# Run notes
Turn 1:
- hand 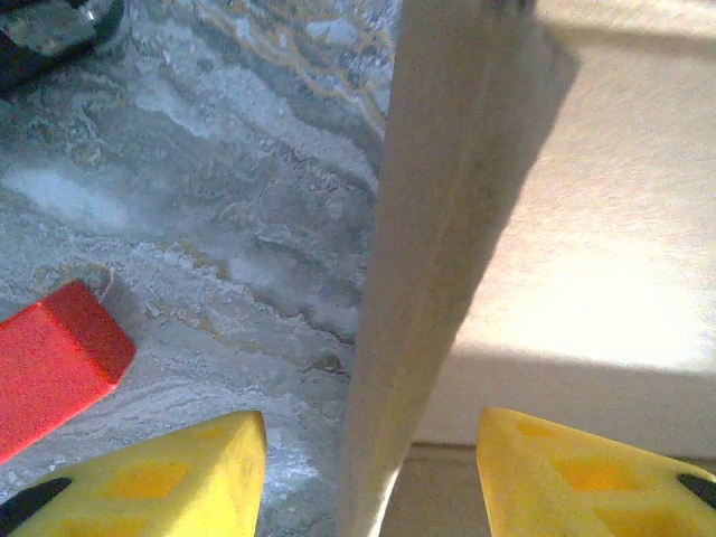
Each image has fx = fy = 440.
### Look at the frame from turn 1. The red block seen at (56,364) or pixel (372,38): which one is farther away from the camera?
pixel (372,38)

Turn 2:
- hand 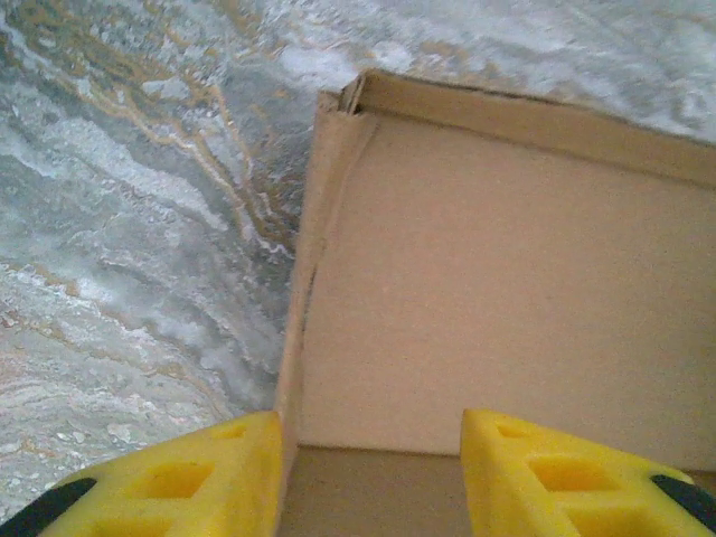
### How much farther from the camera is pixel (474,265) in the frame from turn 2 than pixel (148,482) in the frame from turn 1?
13.8 cm

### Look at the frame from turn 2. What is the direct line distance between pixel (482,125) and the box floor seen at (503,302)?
8.5 cm

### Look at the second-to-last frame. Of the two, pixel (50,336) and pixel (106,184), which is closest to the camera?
pixel (50,336)

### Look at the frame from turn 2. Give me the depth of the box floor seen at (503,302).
21.6 cm

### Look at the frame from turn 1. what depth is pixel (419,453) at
18.9 cm

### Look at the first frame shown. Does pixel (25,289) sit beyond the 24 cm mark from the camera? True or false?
false

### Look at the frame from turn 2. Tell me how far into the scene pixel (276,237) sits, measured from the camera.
18.9 cm

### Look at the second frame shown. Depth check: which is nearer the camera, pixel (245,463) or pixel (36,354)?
pixel (245,463)

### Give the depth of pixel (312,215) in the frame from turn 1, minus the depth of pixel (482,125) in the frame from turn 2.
-4.2 cm

